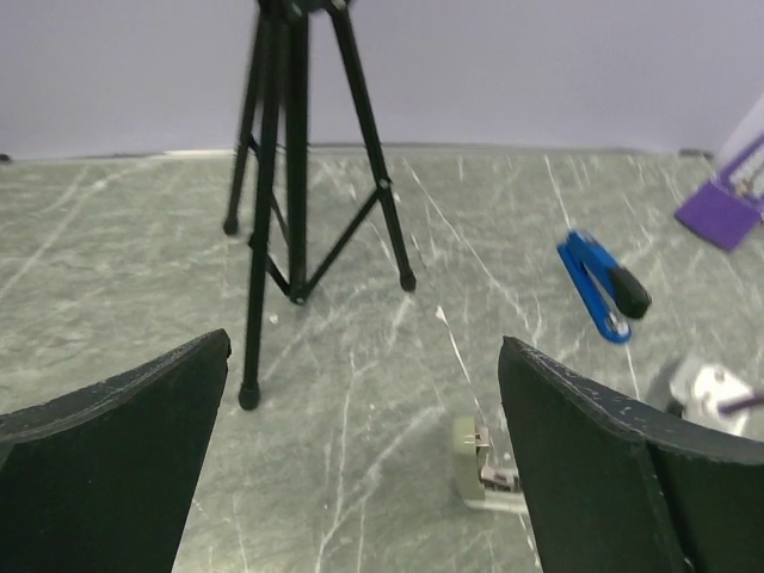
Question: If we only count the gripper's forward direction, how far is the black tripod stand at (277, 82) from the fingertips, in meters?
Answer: 0.19m

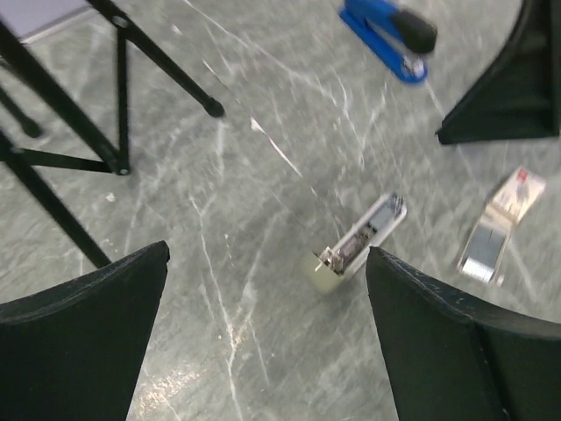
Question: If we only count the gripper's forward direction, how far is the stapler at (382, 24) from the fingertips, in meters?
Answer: 0.34m

